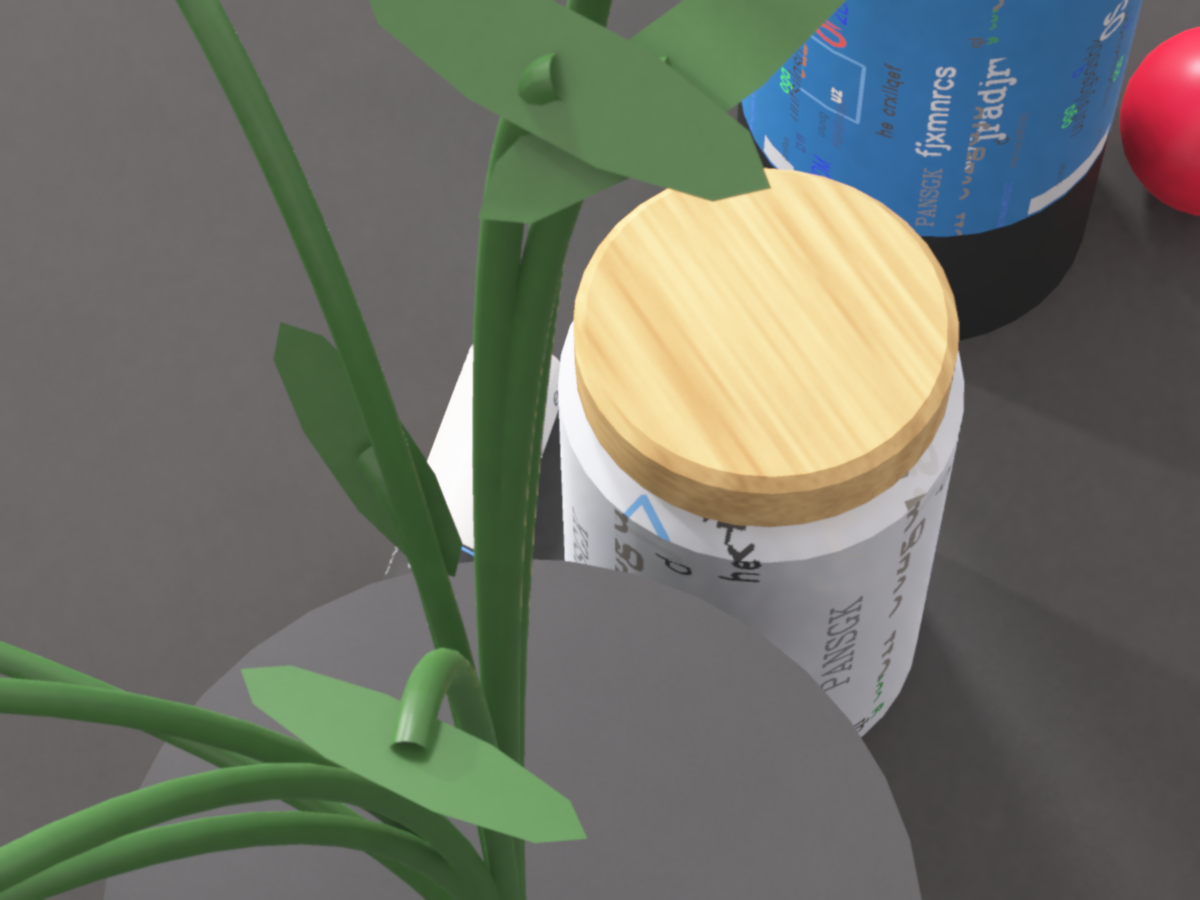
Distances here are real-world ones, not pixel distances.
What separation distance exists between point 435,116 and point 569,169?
38.6cm

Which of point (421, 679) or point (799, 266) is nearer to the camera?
point (421, 679)

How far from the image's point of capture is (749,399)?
45.1 cm

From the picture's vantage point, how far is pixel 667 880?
415 millimetres

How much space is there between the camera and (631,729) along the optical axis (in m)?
0.427

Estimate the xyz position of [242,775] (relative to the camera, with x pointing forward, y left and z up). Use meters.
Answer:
(0.300, 0.038, -0.035)

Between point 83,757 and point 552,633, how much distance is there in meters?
0.145

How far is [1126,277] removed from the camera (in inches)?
23.50

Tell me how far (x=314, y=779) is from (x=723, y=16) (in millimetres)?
115

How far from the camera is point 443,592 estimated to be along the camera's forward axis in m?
0.336

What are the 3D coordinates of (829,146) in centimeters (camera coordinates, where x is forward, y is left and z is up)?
(54.1, -4.4, 5.8)

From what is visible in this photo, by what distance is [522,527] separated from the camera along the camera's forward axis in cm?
30.4

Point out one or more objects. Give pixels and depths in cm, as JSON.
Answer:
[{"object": "jar", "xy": [769, 420], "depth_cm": 44.9}]

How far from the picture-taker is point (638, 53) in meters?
0.234

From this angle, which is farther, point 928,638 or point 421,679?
point 928,638

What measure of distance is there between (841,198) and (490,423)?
0.198 m

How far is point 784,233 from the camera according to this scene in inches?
18.40

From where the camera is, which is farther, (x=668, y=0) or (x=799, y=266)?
(x=668, y=0)
